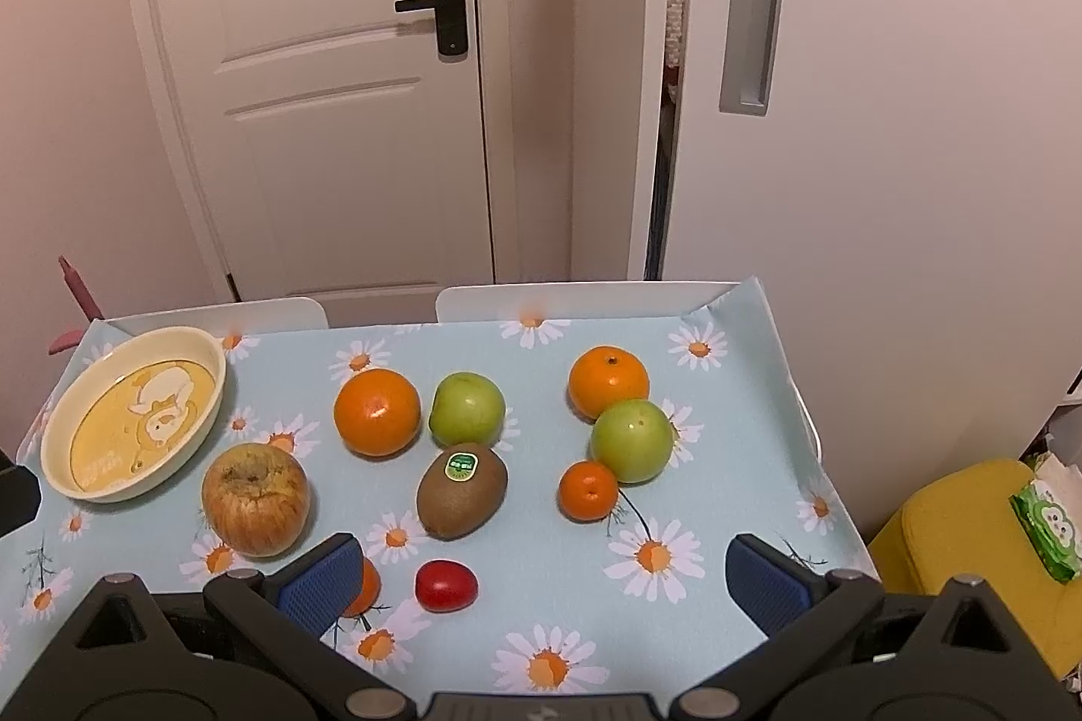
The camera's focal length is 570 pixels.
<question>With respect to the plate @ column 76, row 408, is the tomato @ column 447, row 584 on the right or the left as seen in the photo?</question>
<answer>right</answer>
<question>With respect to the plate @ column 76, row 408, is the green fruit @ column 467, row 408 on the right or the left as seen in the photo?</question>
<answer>right</answer>
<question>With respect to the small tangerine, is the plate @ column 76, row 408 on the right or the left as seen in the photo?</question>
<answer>left</answer>
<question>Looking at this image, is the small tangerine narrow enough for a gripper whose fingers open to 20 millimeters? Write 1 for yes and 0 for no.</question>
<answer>0</answer>
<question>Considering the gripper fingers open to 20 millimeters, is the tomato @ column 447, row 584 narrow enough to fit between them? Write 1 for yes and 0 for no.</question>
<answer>0</answer>
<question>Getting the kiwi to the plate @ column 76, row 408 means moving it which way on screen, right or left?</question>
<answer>left</answer>
